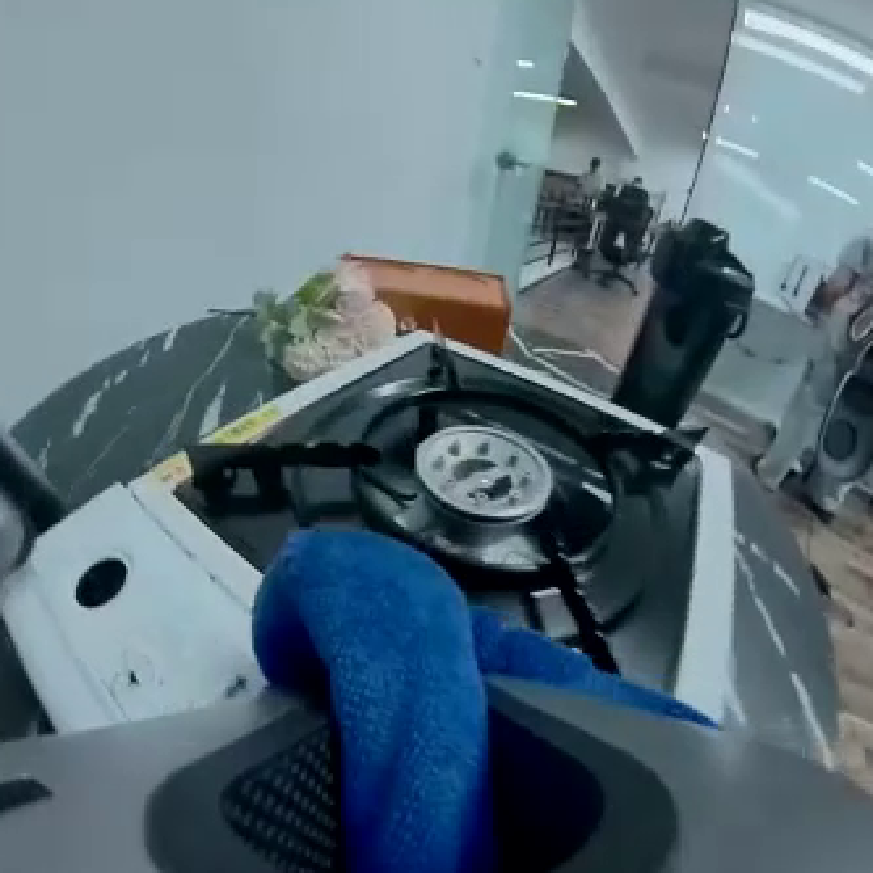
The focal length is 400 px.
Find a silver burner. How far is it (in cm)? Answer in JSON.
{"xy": [491, 478], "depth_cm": 18.9}
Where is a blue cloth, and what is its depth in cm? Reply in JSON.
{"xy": [363, 622], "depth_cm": 8.5}
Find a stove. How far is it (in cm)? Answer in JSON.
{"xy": [572, 515], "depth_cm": 17.9}
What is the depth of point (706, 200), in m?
1.724
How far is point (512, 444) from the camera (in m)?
0.210
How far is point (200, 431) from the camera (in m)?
0.329
